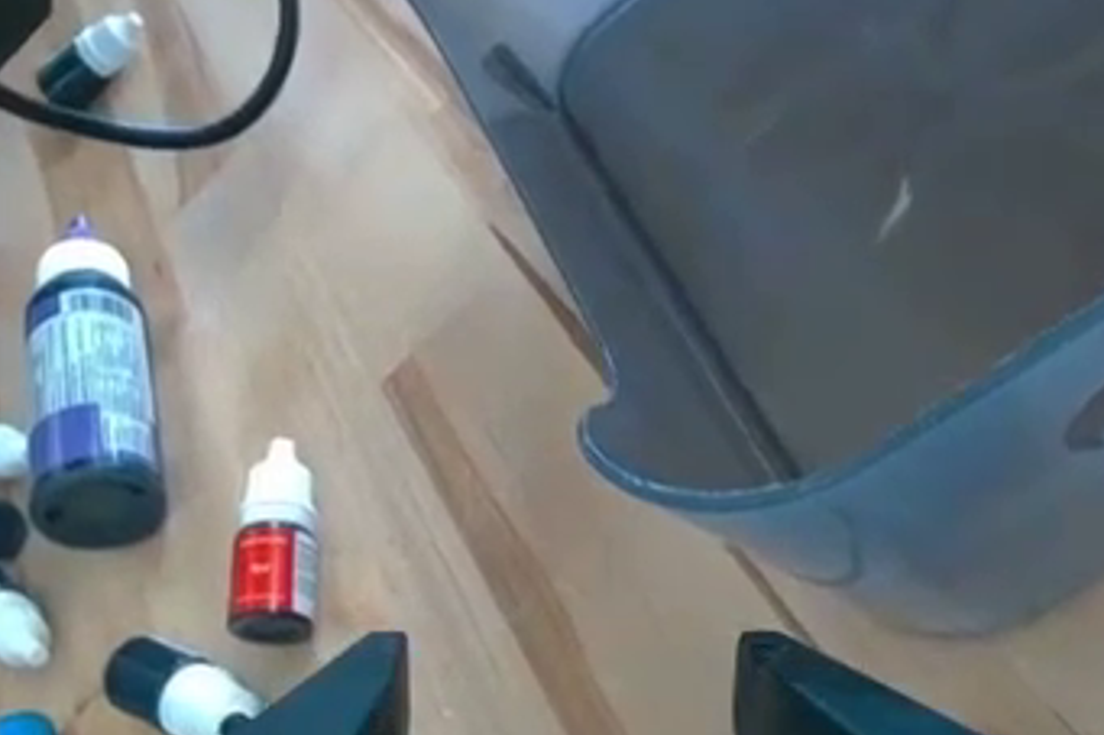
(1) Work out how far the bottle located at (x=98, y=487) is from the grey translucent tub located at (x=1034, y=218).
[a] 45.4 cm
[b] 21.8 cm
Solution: [b] 21.8 cm
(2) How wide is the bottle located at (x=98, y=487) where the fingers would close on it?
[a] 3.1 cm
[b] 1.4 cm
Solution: [a] 3.1 cm
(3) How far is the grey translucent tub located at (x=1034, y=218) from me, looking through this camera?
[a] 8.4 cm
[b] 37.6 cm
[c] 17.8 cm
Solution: [c] 17.8 cm
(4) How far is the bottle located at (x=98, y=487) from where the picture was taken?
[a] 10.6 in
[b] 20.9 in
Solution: [a] 10.6 in
